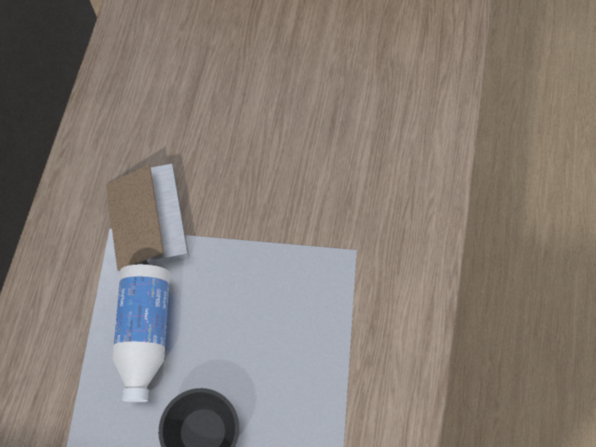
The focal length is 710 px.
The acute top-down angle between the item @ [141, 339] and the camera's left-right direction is 90°.
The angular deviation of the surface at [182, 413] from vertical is 33°.
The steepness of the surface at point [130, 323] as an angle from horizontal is 12°.
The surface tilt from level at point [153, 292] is 36°.
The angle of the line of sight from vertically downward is 21°.
